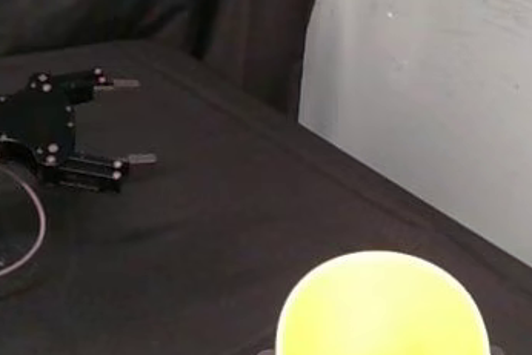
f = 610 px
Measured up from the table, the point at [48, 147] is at 113 millimetres.
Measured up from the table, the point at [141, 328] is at 0 millimetres.
